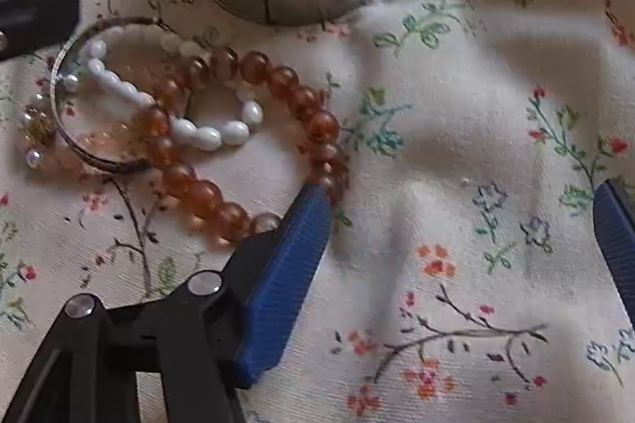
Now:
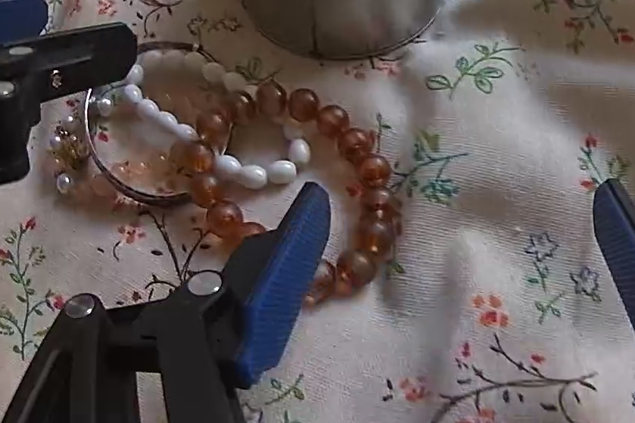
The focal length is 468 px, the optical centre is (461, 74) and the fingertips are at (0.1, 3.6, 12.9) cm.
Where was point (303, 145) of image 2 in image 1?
[256, 107]
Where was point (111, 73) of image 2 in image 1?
[54, 33]
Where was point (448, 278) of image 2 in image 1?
[395, 230]
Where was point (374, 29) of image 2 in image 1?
out of view
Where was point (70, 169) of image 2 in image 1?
[39, 145]
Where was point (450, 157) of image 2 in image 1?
[395, 109]
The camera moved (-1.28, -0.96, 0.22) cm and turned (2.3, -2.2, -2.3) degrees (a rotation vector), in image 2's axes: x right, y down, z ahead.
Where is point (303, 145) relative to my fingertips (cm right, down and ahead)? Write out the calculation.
In image 1: (256, 107)
Lens distortion: too large to triangulate
Depth by eye ≈ 15.1 cm
Right of the camera ≈ -5.4 cm
Down from the camera ≈ 2.4 cm
From the fingertips = (right, down, depth) − fingertips = (-5.4, 2.4, 15.1) − (0.1, 3.6, 12.9) = (-5.5, -1.2, 2.2) cm
Between the fingers? no
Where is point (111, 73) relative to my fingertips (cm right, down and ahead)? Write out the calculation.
In image 1: (54, 33)
Lens distortion: too large to triangulate
Depth by eye ≈ 11.4 cm
Right of the camera ≈ -10.8 cm
Down from the camera ≈ -0.1 cm
From the fingertips = (right, down, depth) − fingertips = (-10.8, -0.1, 11.4) − (0.1, 3.6, 12.9) = (-10.9, -3.7, -1.5) cm
Between the fingers? no
